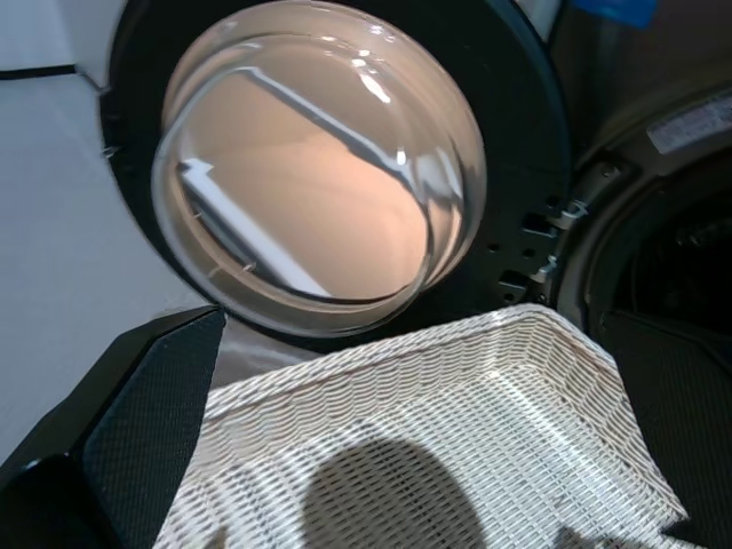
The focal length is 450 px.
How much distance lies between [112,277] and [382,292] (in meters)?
0.69

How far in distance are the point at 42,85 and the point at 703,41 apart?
5.576 ft

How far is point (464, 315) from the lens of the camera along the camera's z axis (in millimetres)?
467

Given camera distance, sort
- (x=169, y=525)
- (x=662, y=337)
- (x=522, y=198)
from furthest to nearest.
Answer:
(x=522, y=198)
(x=169, y=525)
(x=662, y=337)

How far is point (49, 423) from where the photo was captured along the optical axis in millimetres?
65

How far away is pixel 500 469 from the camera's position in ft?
1.22

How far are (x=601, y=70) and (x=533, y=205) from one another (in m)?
0.11

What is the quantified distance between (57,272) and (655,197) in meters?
0.97

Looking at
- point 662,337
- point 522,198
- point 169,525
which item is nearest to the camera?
point 662,337

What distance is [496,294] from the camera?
44.5cm

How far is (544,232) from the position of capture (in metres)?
0.40

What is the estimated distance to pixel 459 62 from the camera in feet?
1.04

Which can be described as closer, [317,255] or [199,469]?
[199,469]

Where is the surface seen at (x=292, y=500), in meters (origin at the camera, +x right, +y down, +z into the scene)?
(-0.050, 0.148, 0.303)

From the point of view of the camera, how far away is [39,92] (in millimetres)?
1343

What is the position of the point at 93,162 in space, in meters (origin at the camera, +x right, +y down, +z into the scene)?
(-0.699, -0.305, 1.132)

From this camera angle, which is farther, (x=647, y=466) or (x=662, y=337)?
(x=647, y=466)

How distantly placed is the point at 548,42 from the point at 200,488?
1.387ft

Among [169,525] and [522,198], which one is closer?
[169,525]

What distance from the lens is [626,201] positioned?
0.38 metres

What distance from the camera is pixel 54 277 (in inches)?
33.43

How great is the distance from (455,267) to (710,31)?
247mm

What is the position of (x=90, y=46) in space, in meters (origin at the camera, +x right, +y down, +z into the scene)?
(-0.777, -0.665, 1.241)
